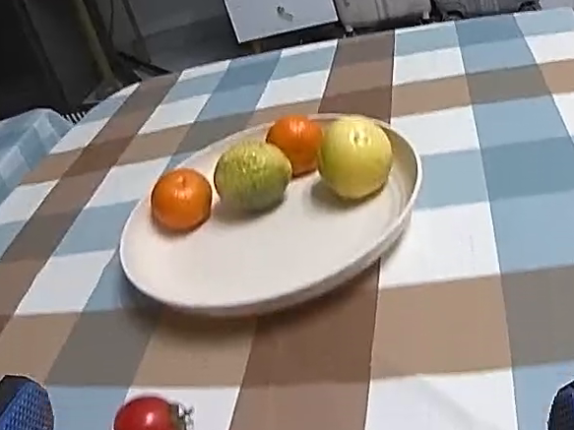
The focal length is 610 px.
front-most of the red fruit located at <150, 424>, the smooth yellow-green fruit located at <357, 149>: red fruit
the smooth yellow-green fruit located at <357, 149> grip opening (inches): 2
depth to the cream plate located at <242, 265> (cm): 37
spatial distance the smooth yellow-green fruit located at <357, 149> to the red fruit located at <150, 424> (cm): 20
